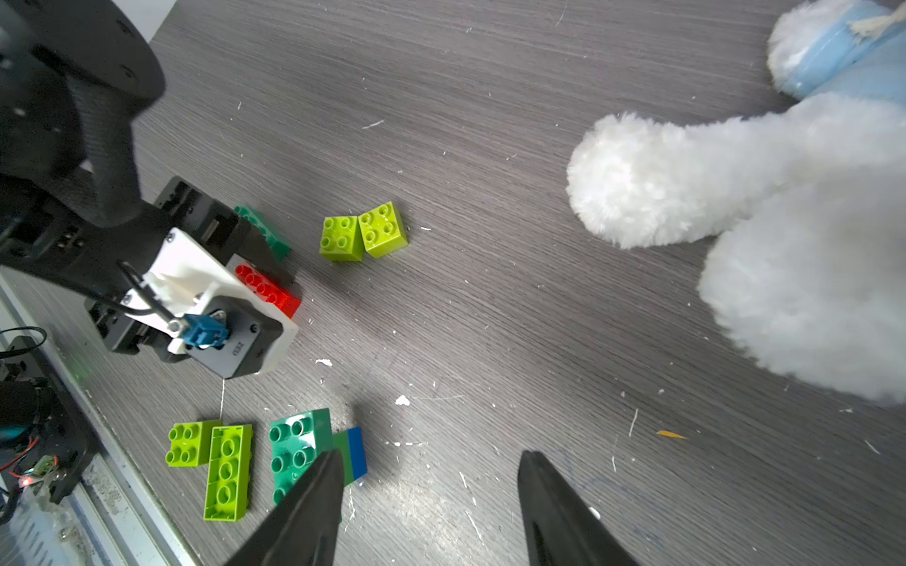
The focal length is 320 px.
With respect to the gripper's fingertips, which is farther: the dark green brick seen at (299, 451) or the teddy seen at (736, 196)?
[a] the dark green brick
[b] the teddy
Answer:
b
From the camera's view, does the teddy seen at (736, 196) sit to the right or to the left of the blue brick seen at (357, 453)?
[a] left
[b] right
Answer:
b
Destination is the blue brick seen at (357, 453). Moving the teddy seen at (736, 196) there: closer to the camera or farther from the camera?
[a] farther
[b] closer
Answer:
a
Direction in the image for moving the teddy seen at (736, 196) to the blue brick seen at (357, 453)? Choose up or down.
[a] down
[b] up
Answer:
a
